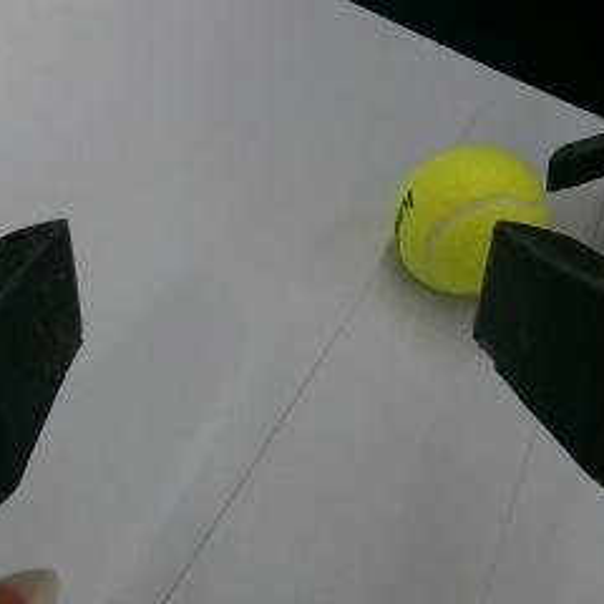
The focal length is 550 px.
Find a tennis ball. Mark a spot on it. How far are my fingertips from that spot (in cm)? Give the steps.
Where the fingertips would meet: pixel (268, 278), depth ≈ 10.8 cm
Tennis ball: pixel (471, 190), depth ≈ 22.3 cm
Ahead = object depth - fingertip depth = 22.3 - 10.8 = 11.5 cm
Right of the fingertips ≈ 8.9 cm
Down from the fingertips ≈ -4.1 cm
Distance = sqrt(ahead^2 + right^2 + down^2) = sqrt(11.5^2 + 8.9^2 + (-4.1)^2) = 15.1 cm
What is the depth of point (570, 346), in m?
0.083
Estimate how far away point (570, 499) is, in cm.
21.8
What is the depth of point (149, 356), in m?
0.221
